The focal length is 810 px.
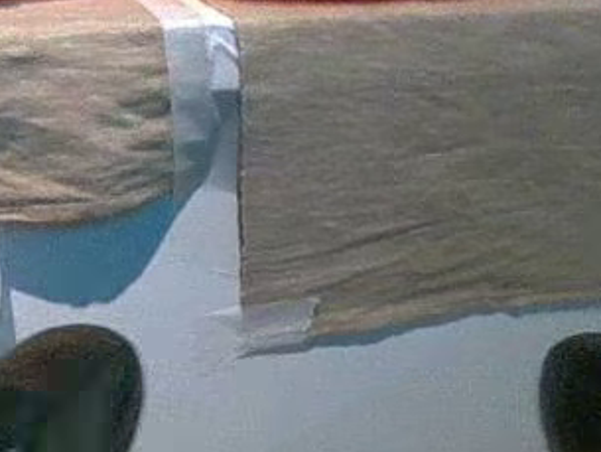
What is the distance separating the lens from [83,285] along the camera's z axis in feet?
1.528

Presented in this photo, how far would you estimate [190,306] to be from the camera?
49.4cm

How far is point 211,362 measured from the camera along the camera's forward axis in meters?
0.517

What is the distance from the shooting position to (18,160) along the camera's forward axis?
400mm

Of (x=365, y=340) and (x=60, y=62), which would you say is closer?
(x=60, y=62)

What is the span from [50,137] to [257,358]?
0.207m

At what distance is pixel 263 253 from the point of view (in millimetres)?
484

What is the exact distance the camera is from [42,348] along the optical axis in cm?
8.8

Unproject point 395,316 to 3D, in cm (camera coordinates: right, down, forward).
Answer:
(6.3, 6.2, 54.1)

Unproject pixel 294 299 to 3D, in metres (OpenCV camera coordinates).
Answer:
(-0.004, 0.047, 0.509)

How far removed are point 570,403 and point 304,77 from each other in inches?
13.95

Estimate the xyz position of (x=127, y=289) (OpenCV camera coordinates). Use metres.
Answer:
(-0.104, 0.038, 0.476)

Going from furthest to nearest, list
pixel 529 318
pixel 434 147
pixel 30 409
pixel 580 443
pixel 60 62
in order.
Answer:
1. pixel 529 318
2. pixel 434 147
3. pixel 60 62
4. pixel 580 443
5. pixel 30 409

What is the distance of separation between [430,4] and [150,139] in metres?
0.172

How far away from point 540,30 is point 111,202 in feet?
0.840

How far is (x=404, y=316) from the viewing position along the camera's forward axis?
0.544m

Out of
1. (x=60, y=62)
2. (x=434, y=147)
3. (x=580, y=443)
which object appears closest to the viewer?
(x=580, y=443)

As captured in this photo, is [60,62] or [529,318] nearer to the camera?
[60,62]

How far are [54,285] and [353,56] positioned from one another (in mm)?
212

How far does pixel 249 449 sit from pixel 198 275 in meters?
0.150

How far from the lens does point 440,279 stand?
53.5 centimetres

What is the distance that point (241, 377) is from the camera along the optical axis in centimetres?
53.0
